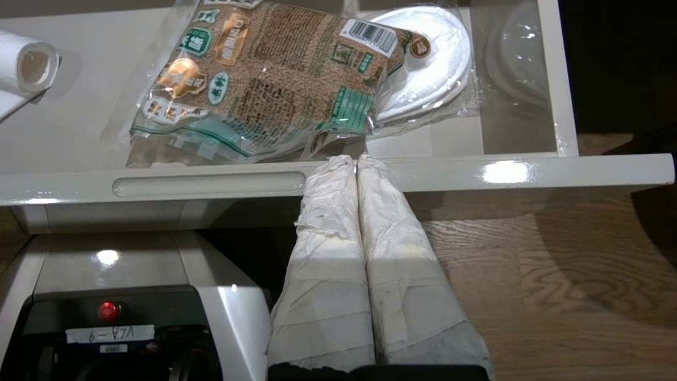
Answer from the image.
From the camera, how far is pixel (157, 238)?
0.606 m
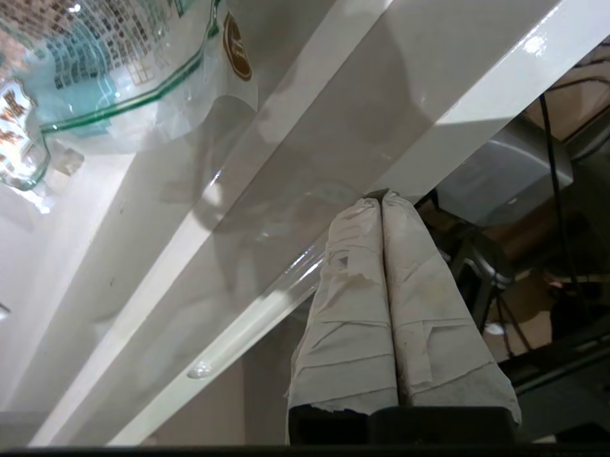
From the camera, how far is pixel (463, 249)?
0.710 m
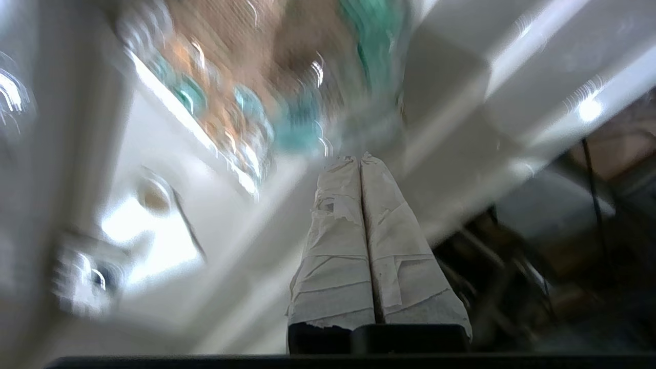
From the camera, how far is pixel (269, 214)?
0.477 m
